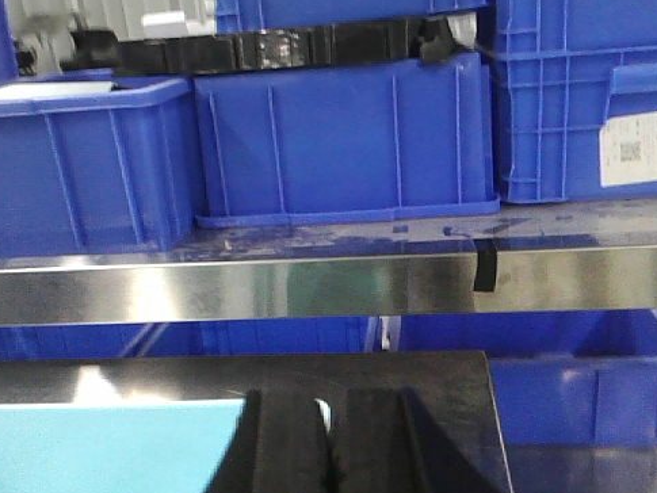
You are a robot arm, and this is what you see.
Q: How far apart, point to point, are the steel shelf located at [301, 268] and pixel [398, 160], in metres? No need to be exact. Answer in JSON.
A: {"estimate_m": 0.21}
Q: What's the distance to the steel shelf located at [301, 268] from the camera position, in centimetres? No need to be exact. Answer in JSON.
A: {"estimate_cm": 60}
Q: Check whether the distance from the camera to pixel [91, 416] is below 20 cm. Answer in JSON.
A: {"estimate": false}
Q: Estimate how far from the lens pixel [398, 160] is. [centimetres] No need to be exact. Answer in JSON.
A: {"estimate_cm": 74}
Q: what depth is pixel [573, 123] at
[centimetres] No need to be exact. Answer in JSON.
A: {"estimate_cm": 72}
